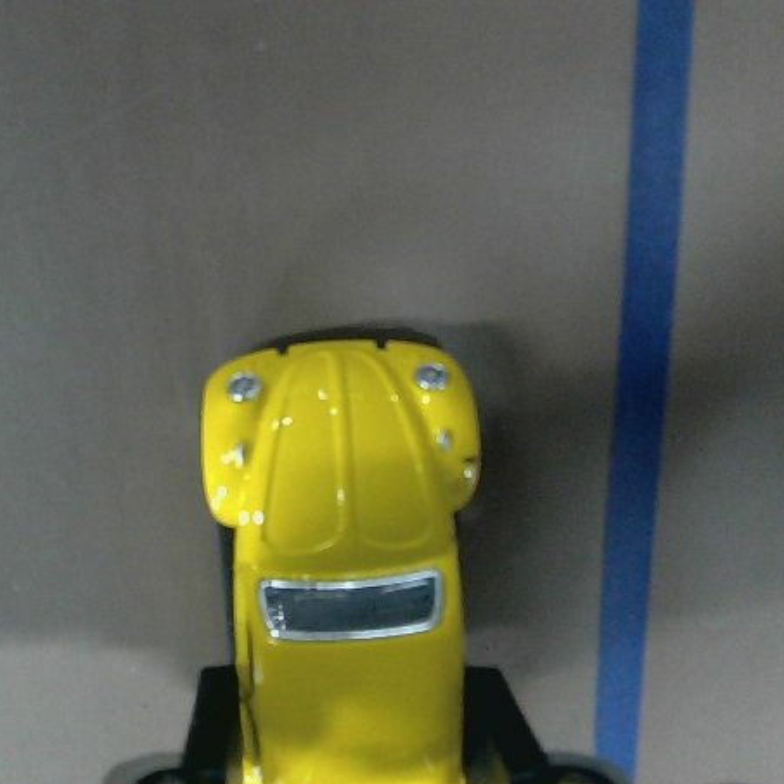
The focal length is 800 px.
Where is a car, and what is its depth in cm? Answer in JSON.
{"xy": [340, 454], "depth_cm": 13.1}
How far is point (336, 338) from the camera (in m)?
0.150
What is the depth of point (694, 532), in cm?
16.6
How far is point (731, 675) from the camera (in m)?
0.177
